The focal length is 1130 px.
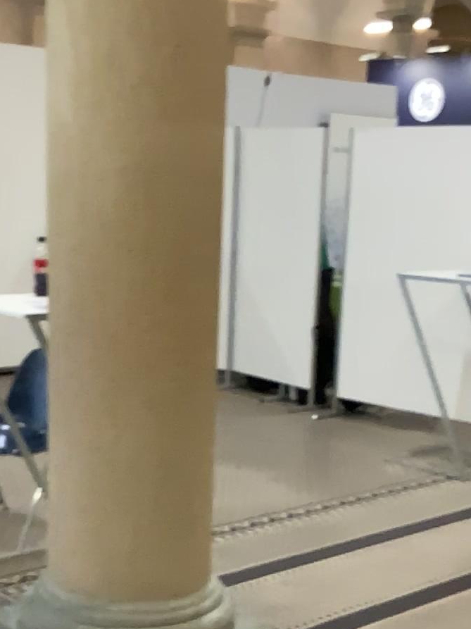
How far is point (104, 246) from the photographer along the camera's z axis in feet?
10.9

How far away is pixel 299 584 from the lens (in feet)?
14.3

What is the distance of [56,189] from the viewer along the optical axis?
10.9 feet

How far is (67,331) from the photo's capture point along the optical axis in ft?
11.1

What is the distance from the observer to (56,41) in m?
3.28

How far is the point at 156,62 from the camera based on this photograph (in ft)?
10.8

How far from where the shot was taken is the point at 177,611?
139 inches

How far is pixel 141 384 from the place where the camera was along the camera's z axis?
3391mm

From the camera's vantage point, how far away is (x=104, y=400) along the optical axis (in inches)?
133
